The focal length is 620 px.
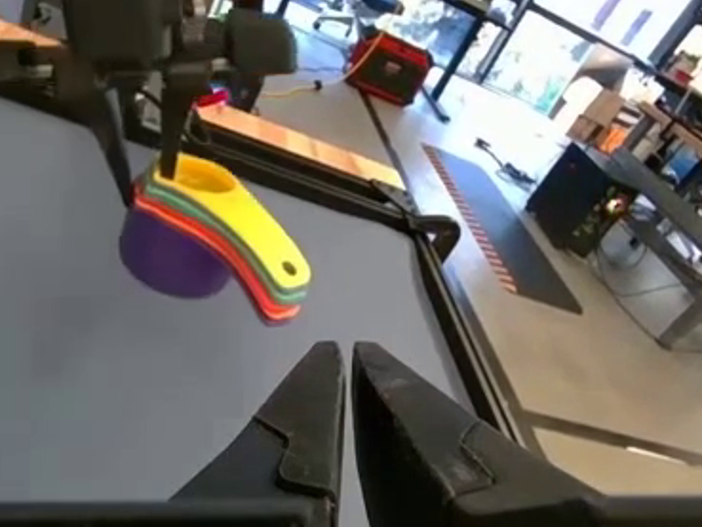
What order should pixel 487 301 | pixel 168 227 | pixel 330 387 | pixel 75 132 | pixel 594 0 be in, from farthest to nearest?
pixel 594 0
pixel 487 301
pixel 75 132
pixel 168 227
pixel 330 387

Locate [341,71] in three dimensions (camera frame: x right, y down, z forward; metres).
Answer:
(-0.072, -1.255, 4.088)

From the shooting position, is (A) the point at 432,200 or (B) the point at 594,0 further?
(B) the point at 594,0

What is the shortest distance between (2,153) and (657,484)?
229.6cm

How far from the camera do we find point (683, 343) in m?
3.29

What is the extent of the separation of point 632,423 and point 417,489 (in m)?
2.65

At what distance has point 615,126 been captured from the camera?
5.01m

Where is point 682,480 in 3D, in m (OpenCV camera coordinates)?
(1.160, 0.765, 2.266)

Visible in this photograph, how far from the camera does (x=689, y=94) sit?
12.203 ft

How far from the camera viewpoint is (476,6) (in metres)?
4.42

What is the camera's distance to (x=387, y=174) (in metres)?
0.84

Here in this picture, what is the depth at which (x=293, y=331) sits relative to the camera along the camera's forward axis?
509 millimetres

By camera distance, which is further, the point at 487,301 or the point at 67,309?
the point at 487,301

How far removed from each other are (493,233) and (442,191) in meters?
0.37

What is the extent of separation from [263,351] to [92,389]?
139mm

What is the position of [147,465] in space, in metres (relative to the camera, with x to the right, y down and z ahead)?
(-0.118, 0.116, 0.349)

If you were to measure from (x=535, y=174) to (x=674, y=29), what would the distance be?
1.88m

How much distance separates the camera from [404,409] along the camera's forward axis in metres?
0.08

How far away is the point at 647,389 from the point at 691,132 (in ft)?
5.18

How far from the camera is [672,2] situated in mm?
4939

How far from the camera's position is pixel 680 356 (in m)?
3.16

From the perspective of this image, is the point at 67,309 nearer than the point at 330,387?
No

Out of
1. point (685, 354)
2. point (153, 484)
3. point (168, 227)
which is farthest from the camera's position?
point (685, 354)
